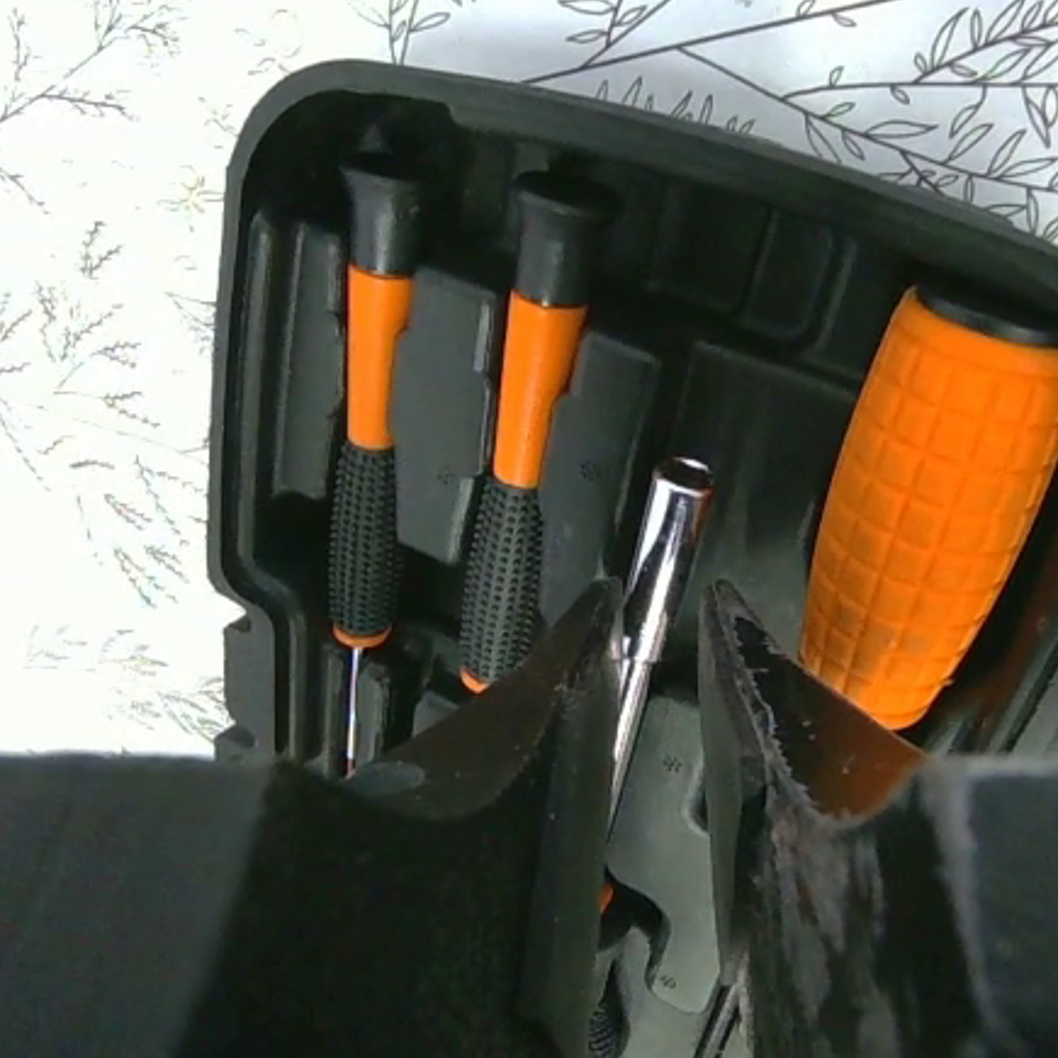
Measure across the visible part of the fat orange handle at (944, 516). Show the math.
True size ≈ 2.5 cm
Edge pixels: (834, 472), (1022, 547)
Size in the image = sqrt((1022 - 834)^2 + (547 - 472)^2) = 202 px
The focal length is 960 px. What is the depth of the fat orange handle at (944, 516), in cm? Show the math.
Depth = focal length * true size / size in the image = 960 * 2.5 / 202 = 11.9 cm
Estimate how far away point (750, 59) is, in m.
0.139
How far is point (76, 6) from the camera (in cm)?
18.5
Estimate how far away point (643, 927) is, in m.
0.182
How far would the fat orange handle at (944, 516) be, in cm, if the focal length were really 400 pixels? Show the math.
Depth = focal length * true size / size in the image = 400 * 2.5 / 202 = 5.0 cm
